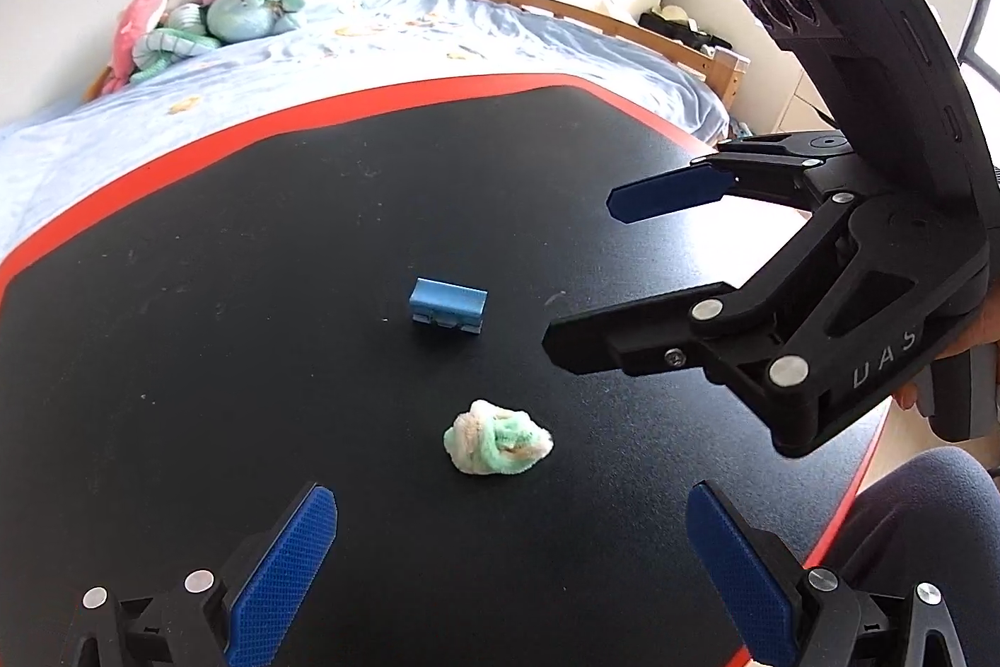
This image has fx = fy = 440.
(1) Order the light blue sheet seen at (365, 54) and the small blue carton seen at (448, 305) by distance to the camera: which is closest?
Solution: Closer: the small blue carton
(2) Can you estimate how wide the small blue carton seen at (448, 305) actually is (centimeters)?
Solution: It's about 2.1 centimeters across.
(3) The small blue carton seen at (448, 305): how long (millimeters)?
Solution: It measures roughly 33 millimeters.
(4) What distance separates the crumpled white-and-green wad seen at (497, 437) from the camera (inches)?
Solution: Roughly 6.0 inches.
